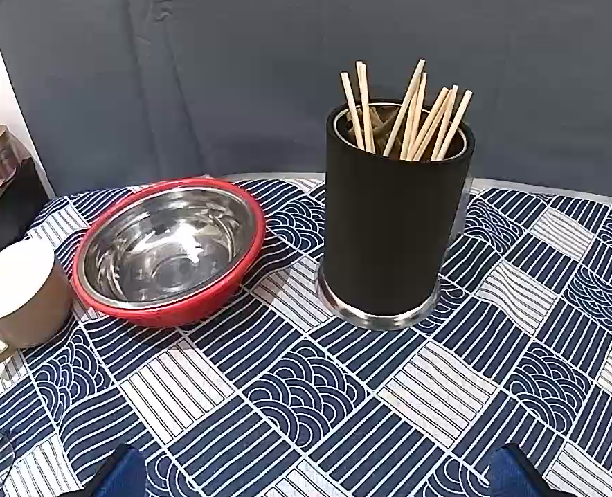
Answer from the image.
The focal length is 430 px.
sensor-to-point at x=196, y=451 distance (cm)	28.1
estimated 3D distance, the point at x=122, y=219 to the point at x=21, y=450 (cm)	24.4
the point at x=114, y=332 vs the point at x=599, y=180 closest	point at x=114, y=332
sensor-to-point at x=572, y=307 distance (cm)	37.9
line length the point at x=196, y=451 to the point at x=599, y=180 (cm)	60.3
